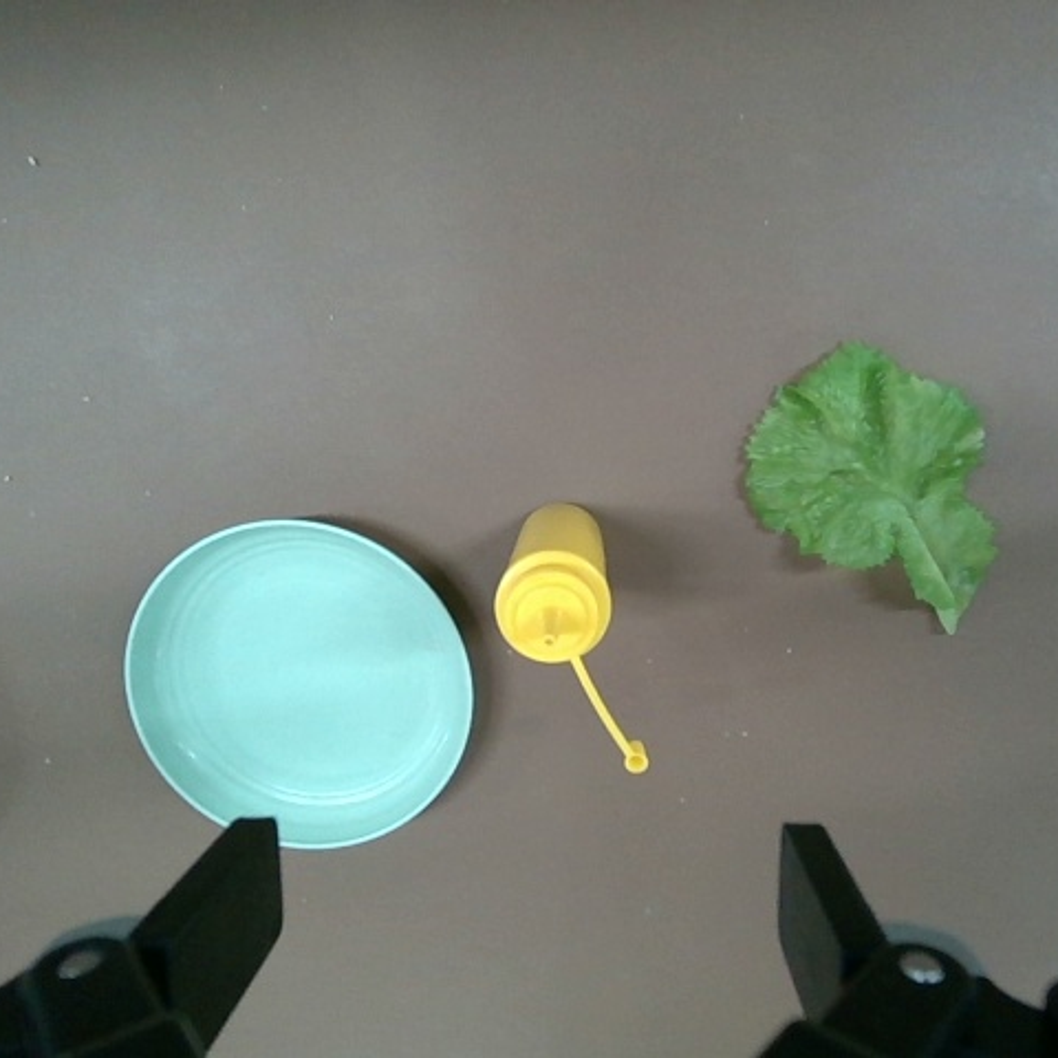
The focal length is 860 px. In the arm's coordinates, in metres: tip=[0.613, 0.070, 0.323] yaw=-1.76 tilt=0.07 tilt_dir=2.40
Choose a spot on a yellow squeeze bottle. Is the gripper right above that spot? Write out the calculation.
Yellow squeeze bottle: at (552, 596)
Where the gripper would land: (578, 605)
Error right in the image: about -0.010 m
Error up in the image: about 0.005 m
Image right, in the arm's axes = (cos(yaw), sin(yaw)) = (cos(-1.76), sin(-1.76)) = (-0.188, -0.982)
Image up, in the arm's axes = (-sin(yaw), cos(yaw)) = (0.982, -0.188)
Move = error right * image right + error up * image up = -0.010 * (-0.188, -0.982) + 0.005 * (0.982, -0.188) = (0.007, 0.009) m
New position = tip + move = (0.613, 0.070) + (0.007, 0.009) = (0.620, 0.079) m
Length of the move = sqrt(0.007^2 + 0.009^2) = 0.011 m
Lined up (within 0.02 m)? 0.011 < 0.02, so yes
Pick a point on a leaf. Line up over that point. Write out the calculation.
Leaf: at (865, 450)
Where the gripper would land: (578, 605)
Error right in the image: about 0.149 m
Error up in the image: about 0.049 m
Image right, in the arm's axes = (cos(yaw), sin(yaw)) = (cos(-1.76), sin(-1.76)) = (-0.188, -0.982)
Image up, in the arm's axes = (-sin(yaw), cos(yaw)) = (0.982, -0.188)
Move = error right * image right + error up * image up = 0.149 * (-0.188, -0.982) + 0.049 * (0.982, -0.188) = (0.020, -0.156) m
New position = tip + move = (0.613, 0.070) + (0.020, -0.156) = (0.633, -0.086) m
Length of the move = sqrt(0.020^2 + (-0.156)^2) = 0.157 m
Lined up to begin with (within 0.02 m)? 0.157 >= 0.02, so no
